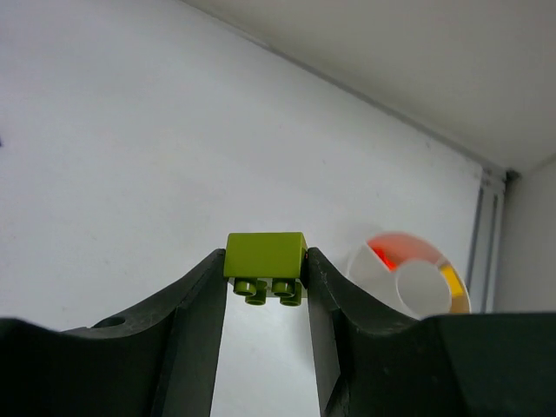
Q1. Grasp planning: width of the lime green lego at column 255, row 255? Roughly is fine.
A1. 2 centimeters

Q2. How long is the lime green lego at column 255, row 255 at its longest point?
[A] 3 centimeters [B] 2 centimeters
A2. [A]

